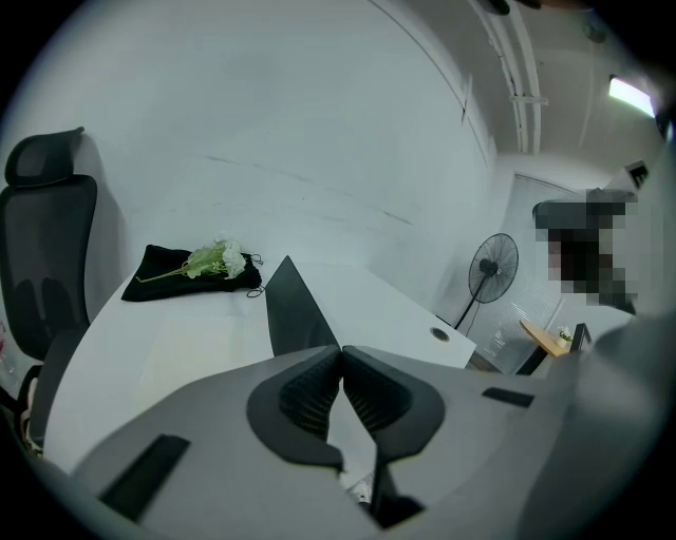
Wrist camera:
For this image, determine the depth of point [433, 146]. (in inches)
27.9 inches
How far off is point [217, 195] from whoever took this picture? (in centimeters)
38.6 centimeters
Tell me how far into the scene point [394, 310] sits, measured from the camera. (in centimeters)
49.8 centimeters
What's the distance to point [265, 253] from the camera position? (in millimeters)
548 millimeters
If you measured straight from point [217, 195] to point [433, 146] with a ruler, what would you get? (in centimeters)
109.2 centimeters
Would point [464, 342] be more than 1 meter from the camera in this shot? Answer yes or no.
no
